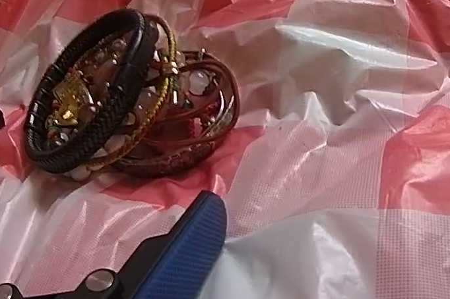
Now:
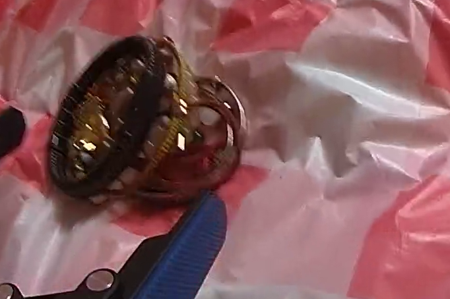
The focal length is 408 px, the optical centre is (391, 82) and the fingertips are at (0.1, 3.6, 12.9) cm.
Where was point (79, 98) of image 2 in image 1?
[58, 78]
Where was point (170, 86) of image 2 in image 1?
[157, 58]
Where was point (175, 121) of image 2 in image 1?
[168, 81]
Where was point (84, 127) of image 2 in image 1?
[65, 102]
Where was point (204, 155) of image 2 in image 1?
[196, 116]
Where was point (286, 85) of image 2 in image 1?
[275, 47]
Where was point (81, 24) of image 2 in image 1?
[57, 16]
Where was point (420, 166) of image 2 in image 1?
[418, 108]
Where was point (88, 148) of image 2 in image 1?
[69, 123]
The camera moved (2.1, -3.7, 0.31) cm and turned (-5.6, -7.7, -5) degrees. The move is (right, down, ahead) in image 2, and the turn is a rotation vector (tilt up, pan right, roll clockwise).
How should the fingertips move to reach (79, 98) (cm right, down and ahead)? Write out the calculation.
In image 1: (58, 78)
Lens distortion: too large to triangulate
Depth ≈ 15.7 cm
Right of the camera ≈ -15.3 cm
Down from the camera ≈ 0.8 cm
Offset = (right, down, depth) − fingertips = (-15.3, 0.8, 15.7) − (0.1, 3.6, 12.9) = (-15.4, -2.8, 2.8) cm
Would closing now pinch that exact spot? no
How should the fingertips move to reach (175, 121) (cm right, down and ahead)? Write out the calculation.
In image 1: (168, 81)
Lens distortion: significant, but it mostly cancels in the depth
Corrected for the turn = (168, 81) rotated by (5.6, 7.7, 5) degrees = (236, 26)
Shift in y = 26 − 121 = -95 px
Pixels from centre = 26 − 82 = -56 px
Depth = (focal length × move down − pixels from centre × move ahead) ÷ shift = (408 × (-3.7) − (-56) × 0.31) ÷ (-95) = (-1509.6 − (-17.36)) ÷ (-95) = -1492.24 ÷ (-95) = 15.7 cm
Right of the camera ≈ -9.2 cm
Down from the camera ≈ 1.7 cm
Offset = (right, down, depth) − fingertips = (-9.2, 1.7, 15.7) − (0.1, 3.6, 12.9) = (-9.3, -1.9, 2.8) cm
Would closing now pinch that exact spot? no
